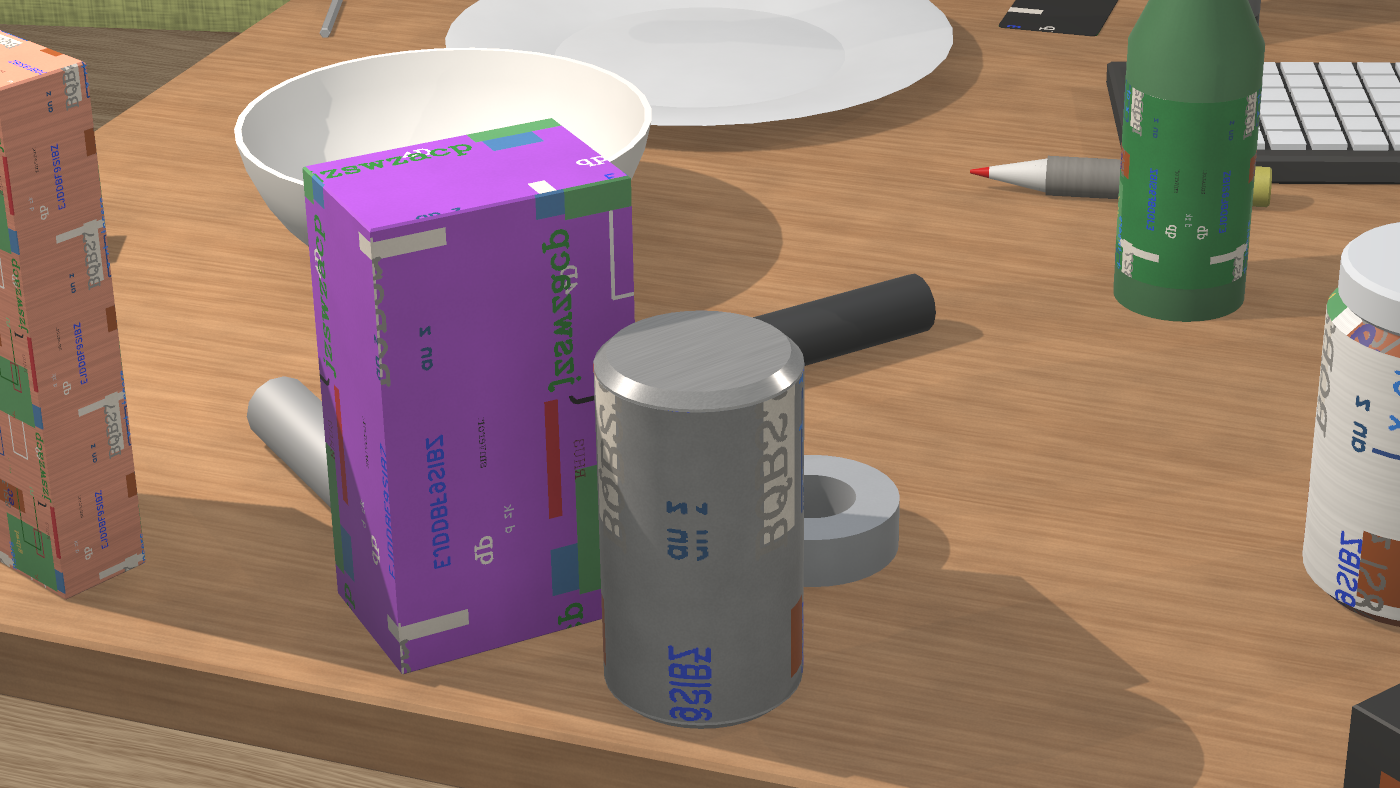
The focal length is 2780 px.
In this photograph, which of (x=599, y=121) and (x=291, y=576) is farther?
(x=599, y=121)

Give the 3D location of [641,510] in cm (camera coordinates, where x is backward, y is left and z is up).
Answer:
(-86.4, 1.8, -3.6)

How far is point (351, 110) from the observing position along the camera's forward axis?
1.276 metres

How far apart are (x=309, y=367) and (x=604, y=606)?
0.282m

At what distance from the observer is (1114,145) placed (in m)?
1.344

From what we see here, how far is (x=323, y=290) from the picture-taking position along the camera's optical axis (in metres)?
0.913

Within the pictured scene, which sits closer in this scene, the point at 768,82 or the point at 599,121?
the point at 599,121

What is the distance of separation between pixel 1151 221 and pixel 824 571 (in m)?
0.264

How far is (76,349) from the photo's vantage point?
3.100ft

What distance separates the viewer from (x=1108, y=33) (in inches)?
58.53

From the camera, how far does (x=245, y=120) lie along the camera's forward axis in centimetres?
121.3

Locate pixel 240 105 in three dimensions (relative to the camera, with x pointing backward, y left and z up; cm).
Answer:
(-140.8, 23.3, 14.6)

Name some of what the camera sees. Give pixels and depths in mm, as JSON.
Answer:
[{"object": "can", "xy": [701, 516], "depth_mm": 858}]

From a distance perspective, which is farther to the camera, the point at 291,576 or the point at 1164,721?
the point at 291,576

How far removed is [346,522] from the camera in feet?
3.109

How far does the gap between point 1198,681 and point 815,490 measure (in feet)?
0.544

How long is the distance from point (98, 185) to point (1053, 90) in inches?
24.36

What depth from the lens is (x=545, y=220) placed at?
2.900 feet
